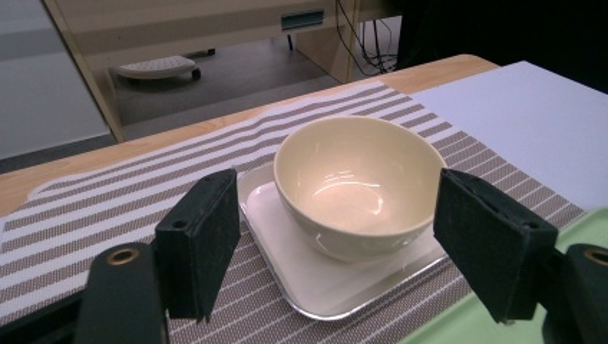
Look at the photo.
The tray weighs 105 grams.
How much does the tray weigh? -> The tray weighs 105 grams.
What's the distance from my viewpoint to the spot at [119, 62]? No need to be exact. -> It's roughly 1140 millimeters from the lens.
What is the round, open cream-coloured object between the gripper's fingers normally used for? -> Holding food
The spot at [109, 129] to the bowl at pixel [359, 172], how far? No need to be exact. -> Around 1284 millimeters, point to point.
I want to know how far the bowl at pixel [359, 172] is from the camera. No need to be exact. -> About 271 millimeters from the camera.
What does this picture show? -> A cream bowl sits on a silver-edged tray on a striped cloth covering a table, with black gripper fingers on either side.
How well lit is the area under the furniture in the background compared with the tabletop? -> It is dimmer
